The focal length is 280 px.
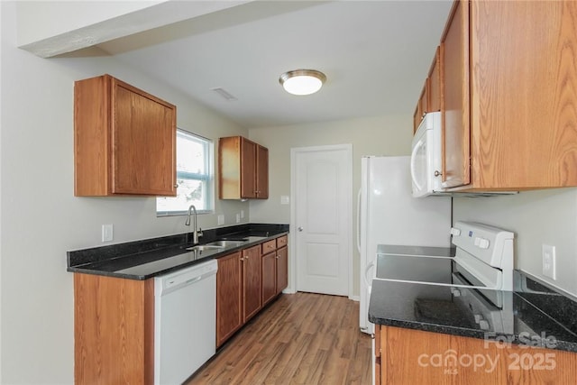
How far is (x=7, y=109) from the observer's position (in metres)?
1.52

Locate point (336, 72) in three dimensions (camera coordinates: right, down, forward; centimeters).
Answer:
(41, -103, 239)

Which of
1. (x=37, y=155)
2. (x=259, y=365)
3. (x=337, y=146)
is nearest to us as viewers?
(x=37, y=155)

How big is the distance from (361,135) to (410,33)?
195 cm

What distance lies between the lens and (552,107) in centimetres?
89

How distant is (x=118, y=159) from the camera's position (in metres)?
1.82

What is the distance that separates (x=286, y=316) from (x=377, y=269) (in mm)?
1780

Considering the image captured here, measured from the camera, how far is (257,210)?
165 inches

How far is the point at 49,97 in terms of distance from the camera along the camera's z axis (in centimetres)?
172

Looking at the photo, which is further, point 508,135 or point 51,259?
point 51,259

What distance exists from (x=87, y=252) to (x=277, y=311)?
2144 millimetres

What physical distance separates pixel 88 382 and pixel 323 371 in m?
1.61

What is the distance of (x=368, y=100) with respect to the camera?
3.08 meters

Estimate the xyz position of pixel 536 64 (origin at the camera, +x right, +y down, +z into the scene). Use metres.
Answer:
(0.80, -0.41, 0.91)

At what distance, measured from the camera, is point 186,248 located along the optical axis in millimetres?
2578

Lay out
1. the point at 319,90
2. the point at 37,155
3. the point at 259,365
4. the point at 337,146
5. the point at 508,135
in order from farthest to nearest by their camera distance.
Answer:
the point at 337,146 > the point at 319,90 > the point at 259,365 > the point at 37,155 > the point at 508,135

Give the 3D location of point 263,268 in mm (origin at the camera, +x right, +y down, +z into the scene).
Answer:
(-285, 872, 3219)

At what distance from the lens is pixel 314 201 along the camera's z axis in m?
3.99

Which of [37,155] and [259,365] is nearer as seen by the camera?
[37,155]

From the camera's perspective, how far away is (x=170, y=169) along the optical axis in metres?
2.26

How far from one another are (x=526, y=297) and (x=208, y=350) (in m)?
2.10

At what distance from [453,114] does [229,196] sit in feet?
8.91

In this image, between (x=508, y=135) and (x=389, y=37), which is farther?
(x=389, y=37)
